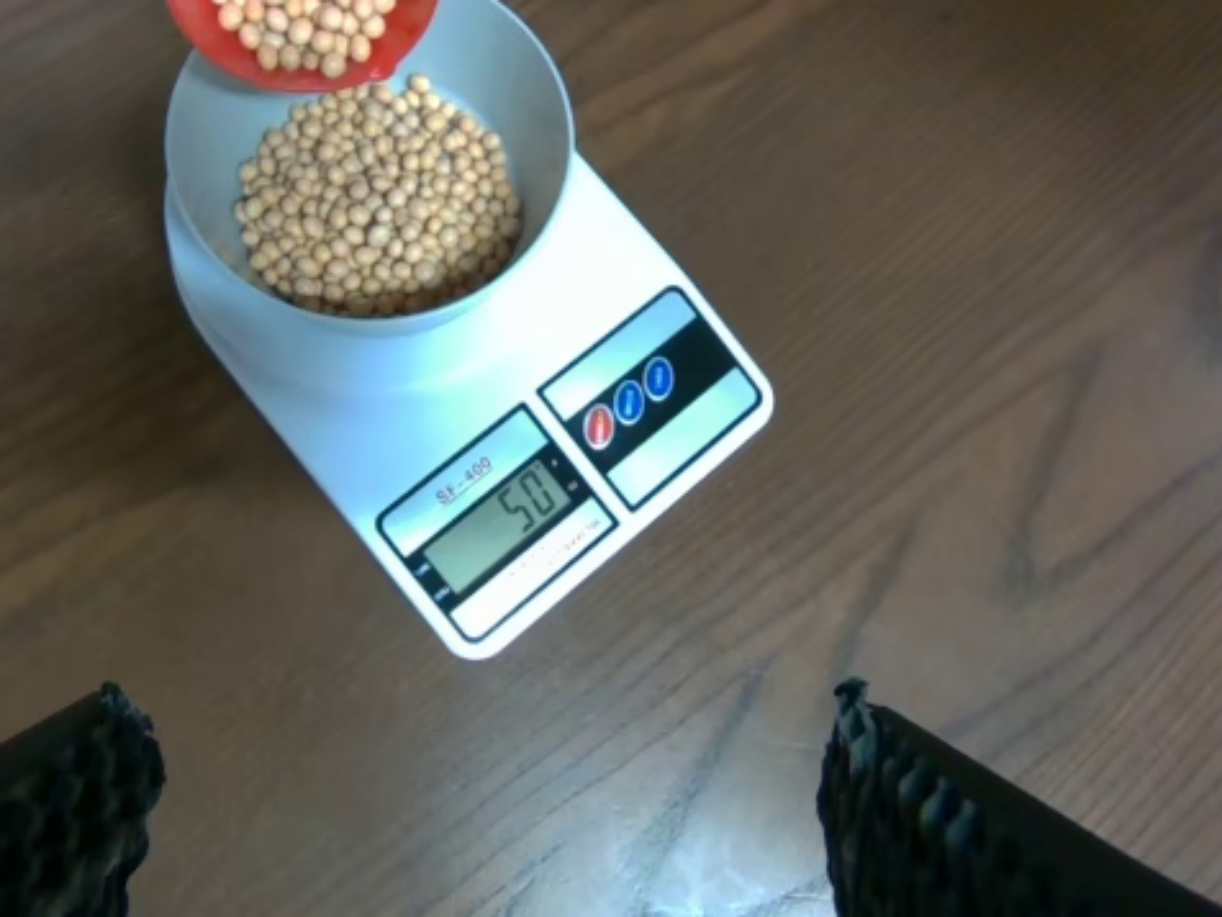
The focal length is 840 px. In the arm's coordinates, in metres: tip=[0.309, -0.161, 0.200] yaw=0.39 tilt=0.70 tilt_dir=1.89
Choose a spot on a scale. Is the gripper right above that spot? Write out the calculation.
Scale: at (504, 425)
Where the gripper would land: (456, 688)
Error right in the picture ≈ 0.014 m
Error up in the picture ≈ 0.090 m
Picture right, in the arm's axes = (cos(yaw), sin(yaw)) = (cos(0.39), sin(0.39)) = (0.925, 0.380)
Picture up, in the arm's axes = (-sin(yaw), cos(yaw)) = (-0.380, 0.925)
Move = error right * picture right + error up * picture up = 0.014 * (0.925, 0.380) + 0.090 * (-0.380, 0.925) = (-0.021, 0.089) m
New position = tip + move = (0.309, -0.161) + (-0.021, 0.089) = (0.288, -0.072) m
Length of the move = sqrt((-0.021)^2 + 0.089^2) = 0.091 m
Lined up (within 0.02 m)? 0.091 >= 0.02, so no
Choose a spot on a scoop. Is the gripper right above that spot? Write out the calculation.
Scoop: at (219, 44)
Where the gripper would land: (456, 688)
Error right in the picture ≈ -0.070 m
Error up in the picture ≈ 0.171 m
Picture right, in the arm's axes = (cos(yaw), sin(yaw)) = (cos(0.39), sin(0.39)) = (0.925, 0.380)
Picture up, in the arm's axes = (-sin(yaw), cos(yaw)) = (-0.380, 0.925)
Move = error right * picture right + error up * picture up = -0.070 * (0.925, 0.380) + 0.171 * (-0.380, 0.925) = (-0.130, 0.132) m
New position = tip + move = (0.309, -0.161) + (-0.130, 0.132) = (0.179, -0.029) m
Length of the move = sqrt((-0.130)^2 + 0.132^2) = 0.185 m
Lined up (within 0.02 m)? 0.185 >= 0.02, so no
